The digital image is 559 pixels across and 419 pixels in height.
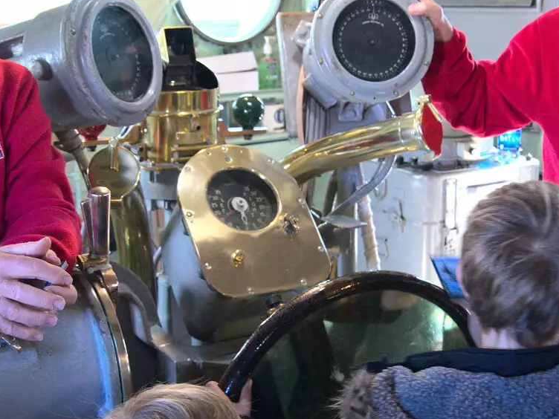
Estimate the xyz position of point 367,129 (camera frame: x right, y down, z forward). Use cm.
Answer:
(24, -21, 244)

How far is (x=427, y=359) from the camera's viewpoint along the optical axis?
123 cm

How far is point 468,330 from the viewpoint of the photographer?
5.99 ft

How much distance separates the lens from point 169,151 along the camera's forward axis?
2680mm

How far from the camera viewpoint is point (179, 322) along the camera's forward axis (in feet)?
8.07

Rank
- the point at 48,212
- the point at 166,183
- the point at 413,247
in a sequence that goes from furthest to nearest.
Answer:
the point at 413,247 > the point at 166,183 > the point at 48,212

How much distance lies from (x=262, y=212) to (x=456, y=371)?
3.79 feet

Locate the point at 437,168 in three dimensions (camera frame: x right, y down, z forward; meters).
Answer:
(0.61, -0.16, 3.50)

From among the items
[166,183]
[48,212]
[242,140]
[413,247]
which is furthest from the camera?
[242,140]

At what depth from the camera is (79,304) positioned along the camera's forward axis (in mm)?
1588

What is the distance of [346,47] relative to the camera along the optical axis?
226 centimetres

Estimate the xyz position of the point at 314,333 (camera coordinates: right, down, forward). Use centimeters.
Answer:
(6, 22, 164)

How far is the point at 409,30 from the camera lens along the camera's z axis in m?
2.22

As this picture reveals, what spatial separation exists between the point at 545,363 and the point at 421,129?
131 centimetres

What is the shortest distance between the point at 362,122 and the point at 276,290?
68cm

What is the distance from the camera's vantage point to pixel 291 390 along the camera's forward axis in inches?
64.2

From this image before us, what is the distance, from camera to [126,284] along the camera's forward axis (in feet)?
7.35

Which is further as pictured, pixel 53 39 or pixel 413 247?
pixel 413 247

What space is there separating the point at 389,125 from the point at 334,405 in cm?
124

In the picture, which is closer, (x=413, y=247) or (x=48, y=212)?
(x=48, y=212)

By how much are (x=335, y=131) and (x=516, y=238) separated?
4.55 feet

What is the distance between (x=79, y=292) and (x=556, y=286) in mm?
831

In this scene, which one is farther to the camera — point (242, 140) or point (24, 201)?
point (242, 140)
